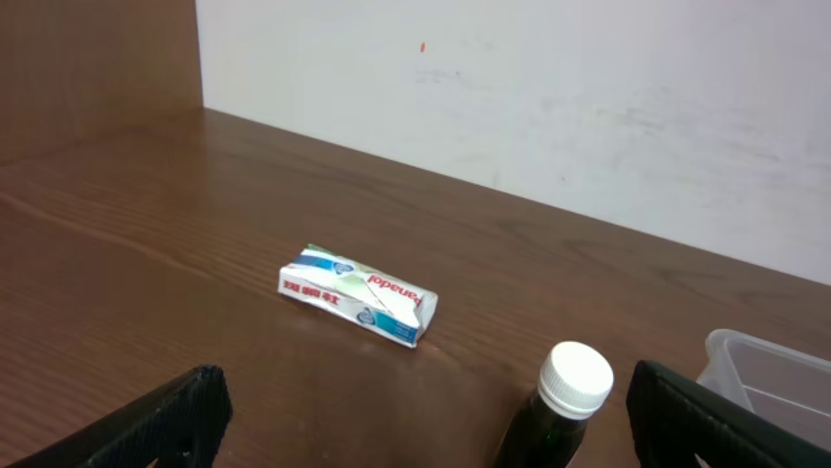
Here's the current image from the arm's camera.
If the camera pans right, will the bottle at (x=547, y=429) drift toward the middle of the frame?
yes
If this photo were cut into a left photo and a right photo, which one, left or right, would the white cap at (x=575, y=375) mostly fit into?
right
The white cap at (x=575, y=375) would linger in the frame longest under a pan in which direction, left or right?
right
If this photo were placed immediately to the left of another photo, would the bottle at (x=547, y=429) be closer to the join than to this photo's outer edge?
yes
